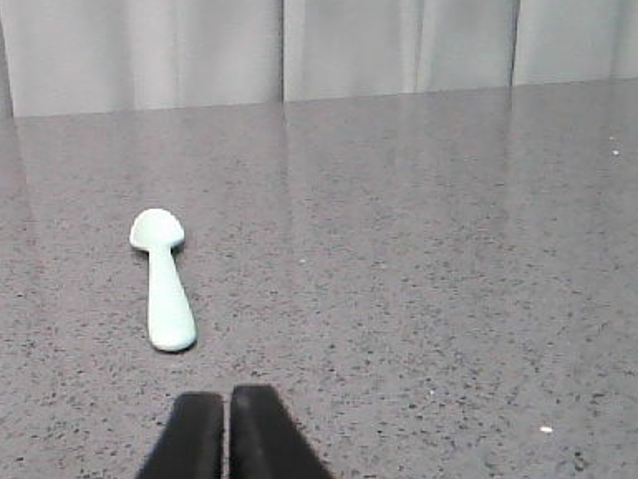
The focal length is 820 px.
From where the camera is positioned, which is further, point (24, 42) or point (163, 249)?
point (24, 42)

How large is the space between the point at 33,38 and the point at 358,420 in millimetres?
592

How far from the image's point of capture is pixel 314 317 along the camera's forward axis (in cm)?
40.3

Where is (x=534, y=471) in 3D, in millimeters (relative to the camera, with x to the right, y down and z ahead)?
(74, 80, 298)

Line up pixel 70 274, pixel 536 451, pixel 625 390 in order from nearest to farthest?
1. pixel 536 451
2. pixel 625 390
3. pixel 70 274

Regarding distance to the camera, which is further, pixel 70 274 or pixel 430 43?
pixel 430 43

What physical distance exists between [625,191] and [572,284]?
15.1 centimetres

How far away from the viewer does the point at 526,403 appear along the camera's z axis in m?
0.34

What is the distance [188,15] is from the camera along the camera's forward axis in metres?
0.78

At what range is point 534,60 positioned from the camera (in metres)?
0.84

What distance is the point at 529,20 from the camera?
0.83 m

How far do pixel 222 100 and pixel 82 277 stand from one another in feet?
1.34

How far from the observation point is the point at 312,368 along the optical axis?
0.36 meters

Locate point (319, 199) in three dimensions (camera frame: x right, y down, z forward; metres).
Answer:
(0.000, -0.027, 0.557)

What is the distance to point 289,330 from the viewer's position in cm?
39.0

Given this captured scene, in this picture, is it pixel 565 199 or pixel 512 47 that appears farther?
pixel 512 47

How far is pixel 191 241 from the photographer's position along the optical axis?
1.617ft

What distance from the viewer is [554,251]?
47.3 centimetres

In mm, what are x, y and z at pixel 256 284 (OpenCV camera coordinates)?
(-33, 24, 437)

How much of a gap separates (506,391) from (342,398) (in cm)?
6.6

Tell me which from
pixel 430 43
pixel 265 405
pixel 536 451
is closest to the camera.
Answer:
pixel 265 405

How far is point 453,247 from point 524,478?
200 millimetres

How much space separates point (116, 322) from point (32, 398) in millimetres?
70
